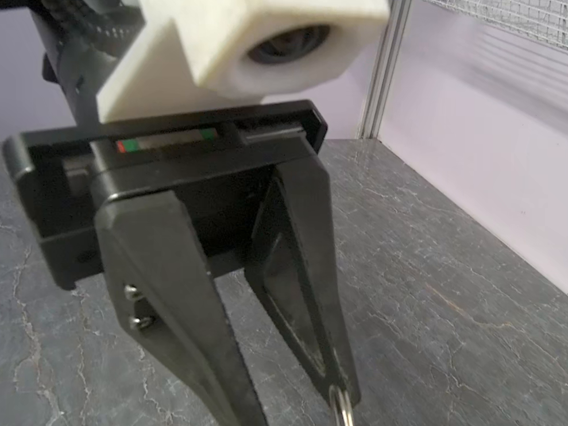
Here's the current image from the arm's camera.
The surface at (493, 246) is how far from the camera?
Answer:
I'd say 53.3 cm.
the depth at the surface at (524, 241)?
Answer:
That's 53.5 cm.
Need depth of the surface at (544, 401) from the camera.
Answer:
I'd estimate 32.0 cm.
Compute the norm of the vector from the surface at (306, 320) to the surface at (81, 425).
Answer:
I get 22.0 cm.
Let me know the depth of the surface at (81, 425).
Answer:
Roughly 28.2 cm.
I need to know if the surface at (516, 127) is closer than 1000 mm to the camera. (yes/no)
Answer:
yes
